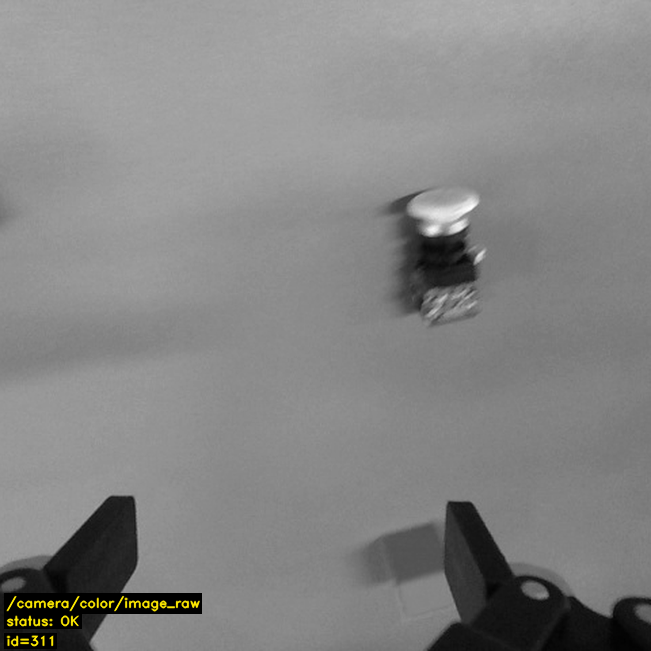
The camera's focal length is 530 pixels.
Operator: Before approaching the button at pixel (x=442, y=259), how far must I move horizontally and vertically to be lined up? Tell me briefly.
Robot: About 83mm to the right and 92mm up.
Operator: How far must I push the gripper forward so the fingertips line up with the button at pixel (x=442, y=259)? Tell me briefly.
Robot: Roughly 166mm.
